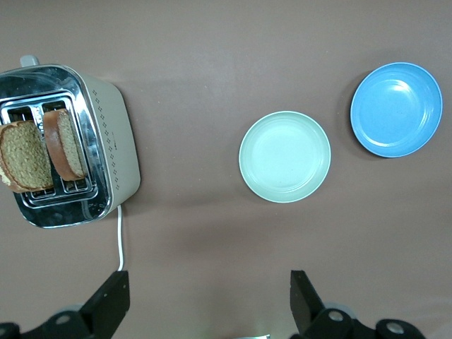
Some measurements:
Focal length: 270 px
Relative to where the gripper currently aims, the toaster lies 27.6 cm to the left and 16.2 cm up.
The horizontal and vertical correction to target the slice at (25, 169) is 28.9 cm to the left and 4.5 cm up.
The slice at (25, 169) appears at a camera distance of 40.0 cm.
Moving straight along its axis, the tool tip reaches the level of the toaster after 24.9 cm.
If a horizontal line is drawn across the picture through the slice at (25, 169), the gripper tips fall below it.
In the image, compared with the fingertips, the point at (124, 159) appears higher.
